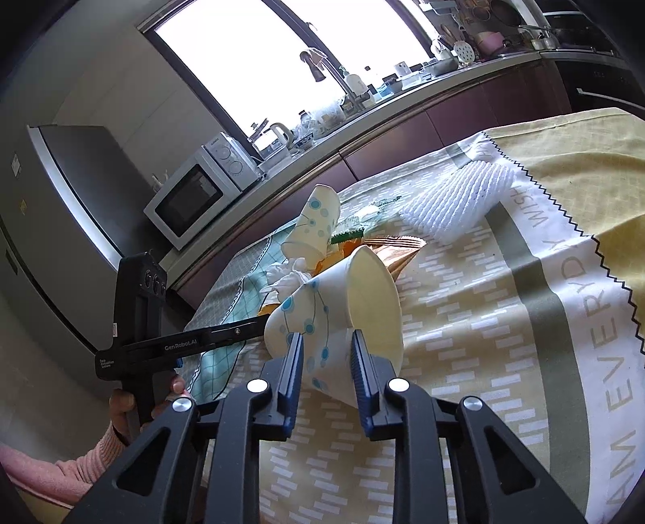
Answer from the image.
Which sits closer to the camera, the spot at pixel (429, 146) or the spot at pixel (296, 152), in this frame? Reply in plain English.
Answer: I'd say the spot at pixel (429, 146).
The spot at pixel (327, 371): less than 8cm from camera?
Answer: nope
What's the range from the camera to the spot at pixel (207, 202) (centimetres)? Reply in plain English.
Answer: It's roughly 84.1cm from the lens.
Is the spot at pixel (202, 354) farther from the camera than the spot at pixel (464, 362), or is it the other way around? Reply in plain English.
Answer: Looks like the spot at pixel (202, 354).
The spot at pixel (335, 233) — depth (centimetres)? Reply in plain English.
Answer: Depth: 27.9cm.
